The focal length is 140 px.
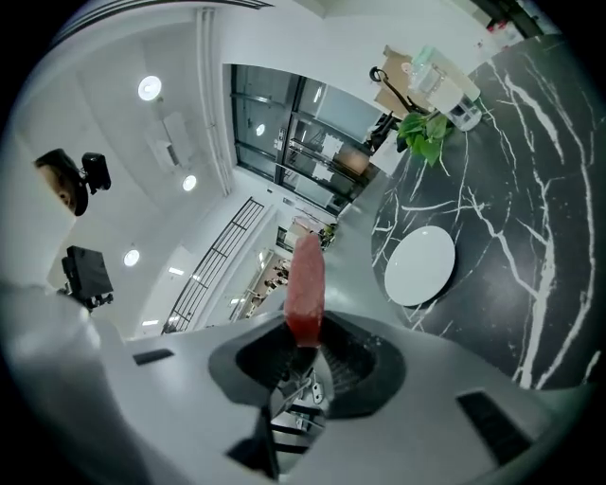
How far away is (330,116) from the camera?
8.365 feet

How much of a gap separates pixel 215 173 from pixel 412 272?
629.0cm

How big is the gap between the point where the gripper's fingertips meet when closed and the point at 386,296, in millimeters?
244

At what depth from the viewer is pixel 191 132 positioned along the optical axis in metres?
2.922

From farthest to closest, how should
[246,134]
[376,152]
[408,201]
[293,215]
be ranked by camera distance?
1. [293,215]
2. [246,134]
3. [376,152]
4. [408,201]

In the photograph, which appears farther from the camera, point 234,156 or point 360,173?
point 234,156

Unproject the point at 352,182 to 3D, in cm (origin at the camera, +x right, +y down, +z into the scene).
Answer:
(132.2, -166.5, 378.4)

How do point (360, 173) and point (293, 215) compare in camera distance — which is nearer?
point (360, 173)

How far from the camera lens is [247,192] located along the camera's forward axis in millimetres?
5577

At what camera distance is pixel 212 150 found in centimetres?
358.3

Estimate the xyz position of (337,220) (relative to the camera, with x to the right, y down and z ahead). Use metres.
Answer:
(1.100, -0.727, 4.898)

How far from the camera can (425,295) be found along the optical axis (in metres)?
0.176

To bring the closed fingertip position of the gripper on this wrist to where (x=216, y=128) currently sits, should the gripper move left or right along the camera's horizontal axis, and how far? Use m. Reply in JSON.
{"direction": "left", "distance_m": 2.679}

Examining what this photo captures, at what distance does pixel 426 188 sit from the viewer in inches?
11.22

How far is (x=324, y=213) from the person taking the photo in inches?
188.73

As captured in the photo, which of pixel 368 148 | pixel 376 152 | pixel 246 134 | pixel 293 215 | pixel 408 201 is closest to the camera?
pixel 408 201

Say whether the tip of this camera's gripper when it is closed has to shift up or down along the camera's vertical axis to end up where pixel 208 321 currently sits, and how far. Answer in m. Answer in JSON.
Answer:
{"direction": "down", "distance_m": 2.696}

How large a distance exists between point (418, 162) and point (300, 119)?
3.693 metres

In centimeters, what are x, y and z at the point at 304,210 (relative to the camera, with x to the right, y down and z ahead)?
(-5.6, -104.4, 485.9)

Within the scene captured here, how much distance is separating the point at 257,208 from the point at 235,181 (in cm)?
146.6

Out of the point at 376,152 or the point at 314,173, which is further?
the point at 314,173

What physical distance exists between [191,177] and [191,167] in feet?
1.573

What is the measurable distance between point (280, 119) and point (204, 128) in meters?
2.315

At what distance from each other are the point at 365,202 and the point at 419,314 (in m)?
3.481

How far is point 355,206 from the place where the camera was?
3850mm

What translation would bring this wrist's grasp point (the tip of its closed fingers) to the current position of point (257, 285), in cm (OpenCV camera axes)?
(-228.5, 203.6, 623.6)

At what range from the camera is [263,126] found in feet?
11.006
